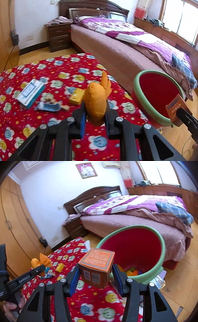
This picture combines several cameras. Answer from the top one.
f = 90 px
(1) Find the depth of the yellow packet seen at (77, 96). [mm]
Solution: Around 223 mm
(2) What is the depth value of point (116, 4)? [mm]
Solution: Around 1846 mm
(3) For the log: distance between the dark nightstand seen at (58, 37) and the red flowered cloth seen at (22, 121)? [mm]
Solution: Around 1594 mm
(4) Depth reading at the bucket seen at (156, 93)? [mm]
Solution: Around 393 mm
